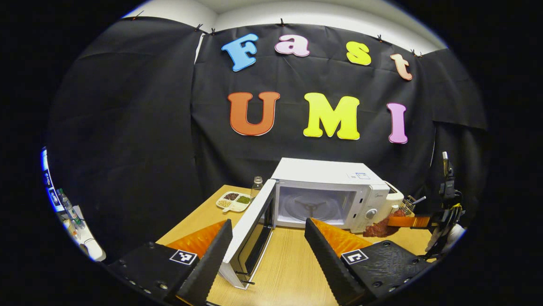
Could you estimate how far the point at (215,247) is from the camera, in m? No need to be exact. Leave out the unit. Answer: 0.09
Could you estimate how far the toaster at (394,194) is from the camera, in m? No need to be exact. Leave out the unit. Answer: 0.45
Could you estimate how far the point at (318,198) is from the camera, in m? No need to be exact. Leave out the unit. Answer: 0.64
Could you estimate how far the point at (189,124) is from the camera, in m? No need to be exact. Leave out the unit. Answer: 0.85
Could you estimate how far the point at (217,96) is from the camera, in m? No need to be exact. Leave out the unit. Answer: 0.84
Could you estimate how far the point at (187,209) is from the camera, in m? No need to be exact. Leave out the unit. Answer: 0.87
